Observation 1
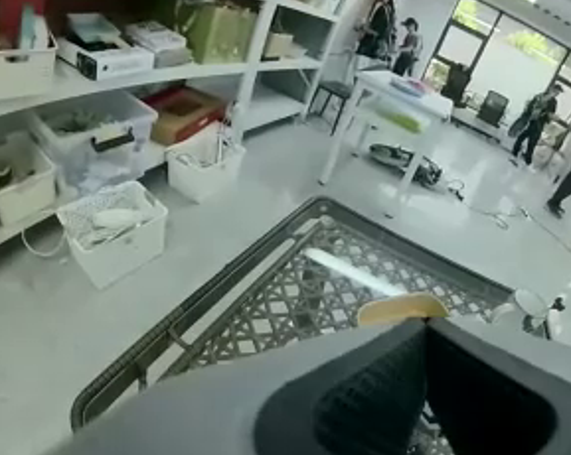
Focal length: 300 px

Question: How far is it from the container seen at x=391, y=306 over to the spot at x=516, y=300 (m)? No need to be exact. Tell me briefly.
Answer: Close to 0.2 m.

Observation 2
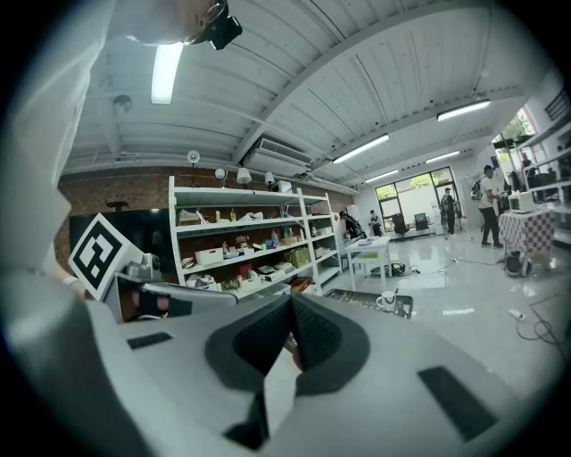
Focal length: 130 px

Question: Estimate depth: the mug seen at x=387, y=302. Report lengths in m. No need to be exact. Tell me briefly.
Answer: Estimated at 0.6 m.

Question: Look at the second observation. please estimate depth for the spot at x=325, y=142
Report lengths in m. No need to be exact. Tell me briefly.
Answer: 2.5 m.

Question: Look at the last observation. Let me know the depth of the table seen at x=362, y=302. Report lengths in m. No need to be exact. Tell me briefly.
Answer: 0.8 m from the camera.

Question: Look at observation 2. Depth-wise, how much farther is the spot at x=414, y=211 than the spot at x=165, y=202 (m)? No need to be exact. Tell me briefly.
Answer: Approximately 2.5 m.

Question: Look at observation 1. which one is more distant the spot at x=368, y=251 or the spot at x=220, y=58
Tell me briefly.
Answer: The more distant is the spot at x=220, y=58.

